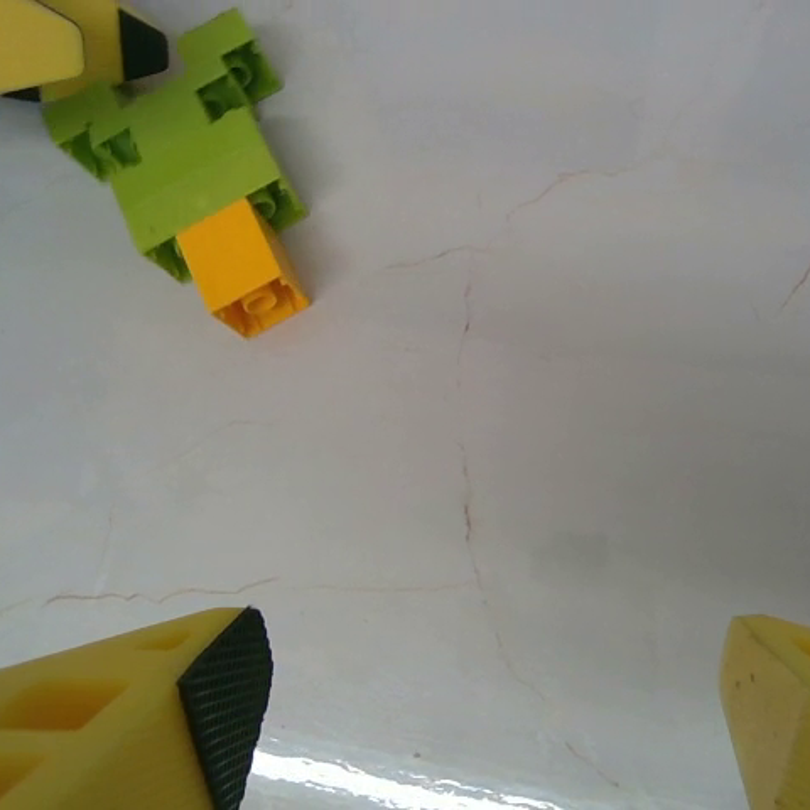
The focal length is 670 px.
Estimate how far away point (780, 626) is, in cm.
8.5
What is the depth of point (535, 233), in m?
0.273
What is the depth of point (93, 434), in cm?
27.7
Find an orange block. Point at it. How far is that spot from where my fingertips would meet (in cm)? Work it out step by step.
Where the fingertips would meet: pixel (494, 642), depth ~ 9.4 cm
Orange block: pixel (235, 253), depth ~ 25.2 cm
Ahead = object depth - fingertip depth = 25.2 - 9.4 = 15.8 cm
Right of the fingertips ~ -9.6 cm
Down from the fingertips ~ -9.1 cm
Straight-line distance = sqrt(ahead**2 + right**2 + down**2) = sqrt(15.8**2 + (-9.6)**2 + (-9.1)**2) = 20.6 cm
